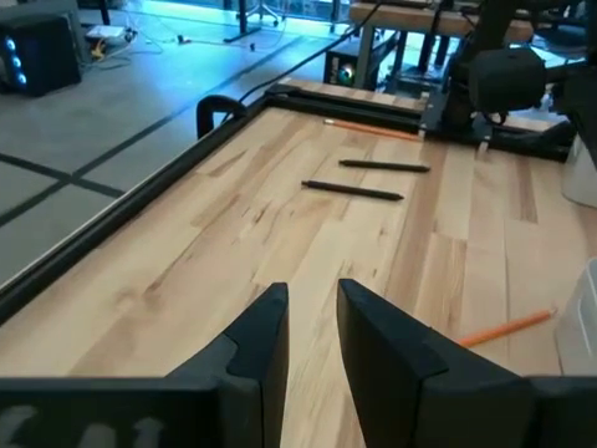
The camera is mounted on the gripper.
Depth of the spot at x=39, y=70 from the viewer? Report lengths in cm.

About 293.9 centimetres

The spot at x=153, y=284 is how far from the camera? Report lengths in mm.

About 417 millimetres

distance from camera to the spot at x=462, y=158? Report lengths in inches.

About 27.6 inches

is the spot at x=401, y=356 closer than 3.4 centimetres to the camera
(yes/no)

No

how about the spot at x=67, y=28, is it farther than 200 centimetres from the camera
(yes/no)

Yes

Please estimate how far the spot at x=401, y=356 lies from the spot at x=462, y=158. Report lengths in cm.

About 69.8 centimetres

